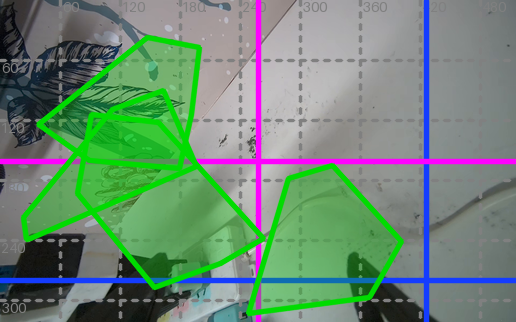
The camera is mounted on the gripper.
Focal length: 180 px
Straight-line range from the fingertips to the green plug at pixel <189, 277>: 5.9 in.
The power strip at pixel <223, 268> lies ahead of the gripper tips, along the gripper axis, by 3.0 in.
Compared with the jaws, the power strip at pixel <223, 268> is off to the left.
